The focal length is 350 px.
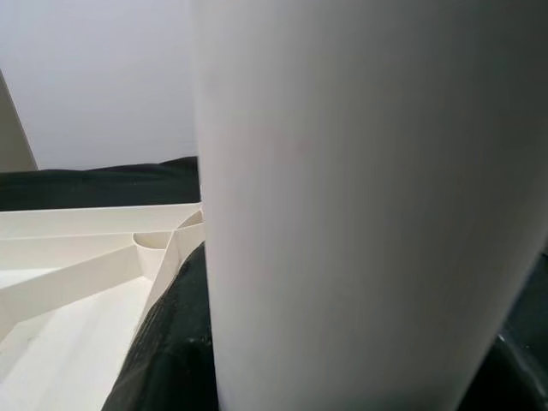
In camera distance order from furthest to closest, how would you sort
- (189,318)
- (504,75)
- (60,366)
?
(60,366), (189,318), (504,75)

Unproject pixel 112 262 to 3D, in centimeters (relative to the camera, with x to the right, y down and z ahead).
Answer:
(-14.6, 5.6, 31.2)

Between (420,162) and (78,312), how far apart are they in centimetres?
31.8

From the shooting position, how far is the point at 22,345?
256 millimetres

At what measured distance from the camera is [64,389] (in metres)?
0.22

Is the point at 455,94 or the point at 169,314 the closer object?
the point at 455,94

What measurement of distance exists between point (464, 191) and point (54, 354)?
0.29 metres

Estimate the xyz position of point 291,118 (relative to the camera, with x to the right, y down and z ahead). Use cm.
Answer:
(0.2, -1.0, 4.4)

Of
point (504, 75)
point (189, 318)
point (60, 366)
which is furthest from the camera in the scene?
point (60, 366)

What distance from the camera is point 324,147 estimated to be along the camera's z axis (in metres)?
0.04

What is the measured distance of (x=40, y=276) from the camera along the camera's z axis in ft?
0.94

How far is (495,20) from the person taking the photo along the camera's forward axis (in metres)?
0.04

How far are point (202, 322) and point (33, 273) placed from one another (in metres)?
0.33

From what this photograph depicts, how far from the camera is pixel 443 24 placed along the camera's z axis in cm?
3.7

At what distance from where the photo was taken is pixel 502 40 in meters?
0.04

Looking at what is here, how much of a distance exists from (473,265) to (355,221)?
0.76 inches

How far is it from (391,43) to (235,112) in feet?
0.07

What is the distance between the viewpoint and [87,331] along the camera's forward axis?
0.27m

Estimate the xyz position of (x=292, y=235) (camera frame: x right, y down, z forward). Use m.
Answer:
(0.003, 0.005, 0.049)

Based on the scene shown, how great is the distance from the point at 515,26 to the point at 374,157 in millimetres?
20

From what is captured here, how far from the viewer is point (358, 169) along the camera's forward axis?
1.72 inches

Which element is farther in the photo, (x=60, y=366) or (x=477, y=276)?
(x=60, y=366)
